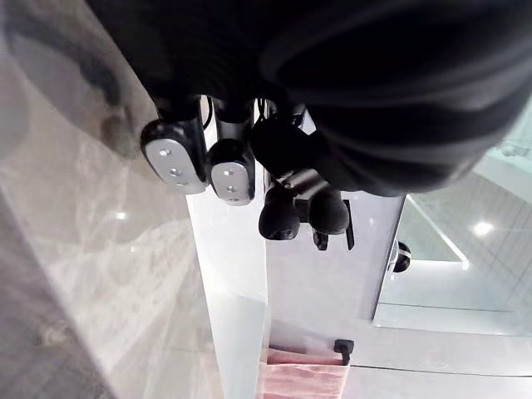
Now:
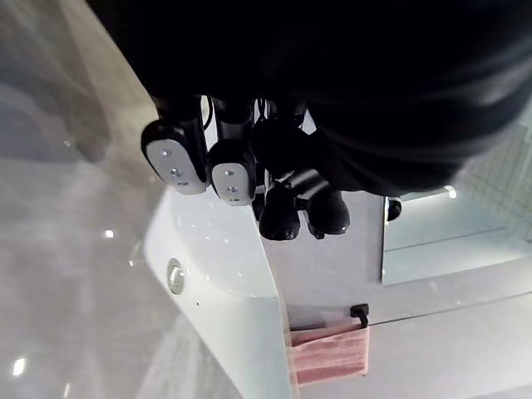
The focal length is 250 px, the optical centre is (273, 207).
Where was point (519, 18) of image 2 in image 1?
on the gripper
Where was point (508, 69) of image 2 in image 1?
on the gripper
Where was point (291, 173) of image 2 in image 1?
on the gripper
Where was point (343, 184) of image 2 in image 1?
on the gripper
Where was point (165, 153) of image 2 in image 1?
on the gripper
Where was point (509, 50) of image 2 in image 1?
on the gripper
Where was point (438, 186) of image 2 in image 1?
on the gripper
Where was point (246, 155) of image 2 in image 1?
on the gripper
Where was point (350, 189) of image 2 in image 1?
on the gripper
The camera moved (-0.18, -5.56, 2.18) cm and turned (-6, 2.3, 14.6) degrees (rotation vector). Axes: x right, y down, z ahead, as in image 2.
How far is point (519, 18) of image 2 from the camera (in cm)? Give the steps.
Same point in image 1: it moves with the camera, so can't triangulate
Depth ≈ 3.5 cm
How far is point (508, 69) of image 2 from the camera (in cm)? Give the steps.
Same point in image 1: it moves with the camera, so can't triangulate
Depth ≈ 4.1 cm
